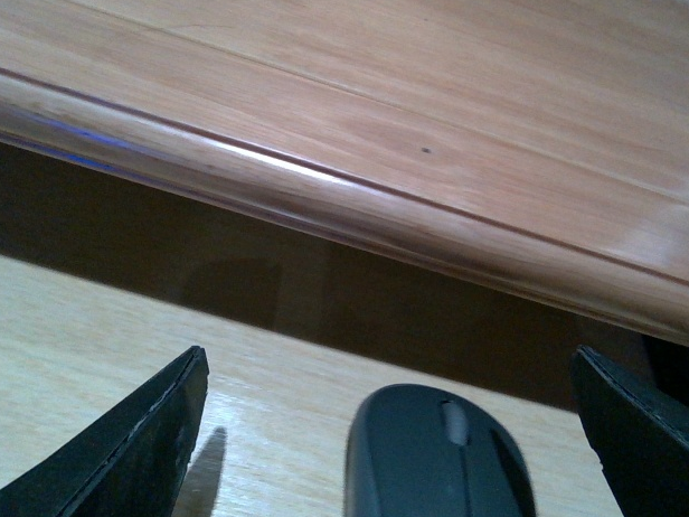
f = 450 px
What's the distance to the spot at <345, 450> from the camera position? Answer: 6.1 inches
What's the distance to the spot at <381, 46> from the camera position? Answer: 7.6 inches
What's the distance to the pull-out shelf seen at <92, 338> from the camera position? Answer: 6.4 inches
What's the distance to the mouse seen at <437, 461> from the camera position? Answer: 5.1 inches
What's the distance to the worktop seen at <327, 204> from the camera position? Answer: 5.0 inches
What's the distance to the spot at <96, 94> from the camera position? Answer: 5.0 inches
